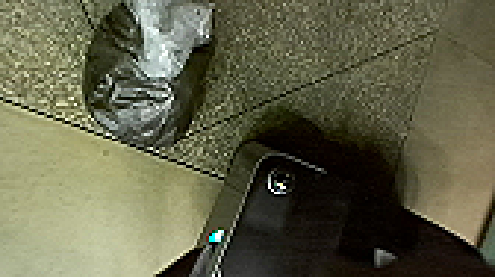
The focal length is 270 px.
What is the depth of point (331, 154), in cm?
88.5
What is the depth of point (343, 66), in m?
0.91
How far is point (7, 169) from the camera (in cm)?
68.7
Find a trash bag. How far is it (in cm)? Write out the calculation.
Pixel: (151, 51)
Opposite edges: (86, 73), (204, 73)
Span in pixels = 204 - 86 = 118 px
Physical span ≈ 25.8 cm
Distance from the camera = focal length × physical span / span in pixels = 270 × 25.8 / 118 = 59.0 cm
